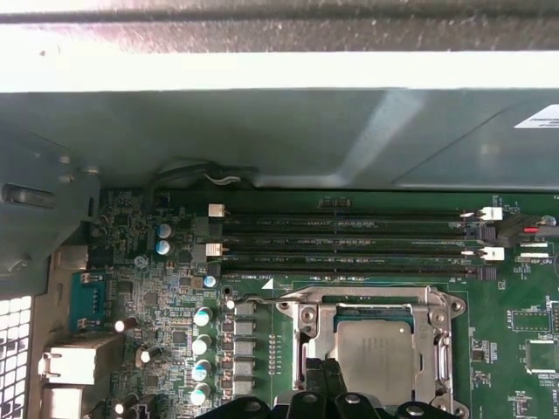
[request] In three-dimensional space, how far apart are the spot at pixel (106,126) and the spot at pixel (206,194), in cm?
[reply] 9.4 cm
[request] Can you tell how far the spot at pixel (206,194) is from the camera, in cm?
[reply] 19.8 cm
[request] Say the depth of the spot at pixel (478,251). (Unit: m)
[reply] 0.177 m
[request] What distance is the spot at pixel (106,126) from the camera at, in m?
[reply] 0.106 m
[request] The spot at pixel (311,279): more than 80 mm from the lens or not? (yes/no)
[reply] Yes
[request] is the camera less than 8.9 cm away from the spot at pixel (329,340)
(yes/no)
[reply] No
